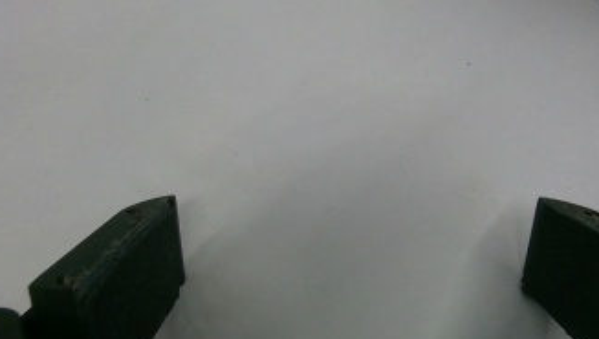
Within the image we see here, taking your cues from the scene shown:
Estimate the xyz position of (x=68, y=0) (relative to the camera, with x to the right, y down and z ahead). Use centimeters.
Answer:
(-9.1, -6.6, 16.4)

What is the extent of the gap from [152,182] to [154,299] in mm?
51

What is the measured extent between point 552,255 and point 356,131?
0.07m

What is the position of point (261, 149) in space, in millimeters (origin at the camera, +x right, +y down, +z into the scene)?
(-12, -6, 126)

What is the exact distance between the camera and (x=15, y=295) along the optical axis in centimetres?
10.7

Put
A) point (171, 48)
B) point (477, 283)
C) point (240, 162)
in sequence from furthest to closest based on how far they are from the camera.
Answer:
point (171, 48) > point (240, 162) > point (477, 283)

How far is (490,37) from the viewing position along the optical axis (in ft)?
0.47

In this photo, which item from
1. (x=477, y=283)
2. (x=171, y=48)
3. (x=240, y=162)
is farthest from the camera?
(x=171, y=48)

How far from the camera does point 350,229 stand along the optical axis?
0.11 meters

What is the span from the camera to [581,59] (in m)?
0.14

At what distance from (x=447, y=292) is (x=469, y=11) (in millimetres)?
108

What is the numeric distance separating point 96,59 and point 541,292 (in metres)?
0.16

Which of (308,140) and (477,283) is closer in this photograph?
(477,283)

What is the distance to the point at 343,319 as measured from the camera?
0.327ft

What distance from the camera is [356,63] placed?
5.54 inches

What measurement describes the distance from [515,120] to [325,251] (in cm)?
7.6

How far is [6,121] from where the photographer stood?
0.14 metres

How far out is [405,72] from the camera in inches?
5.41

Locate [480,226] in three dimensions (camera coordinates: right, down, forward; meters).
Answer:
(0.051, 0.016, 0.109)

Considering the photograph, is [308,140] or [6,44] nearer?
[308,140]

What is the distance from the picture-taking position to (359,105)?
0.432ft

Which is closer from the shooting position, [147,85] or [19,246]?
[19,246]

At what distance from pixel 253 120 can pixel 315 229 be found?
0.141 ft
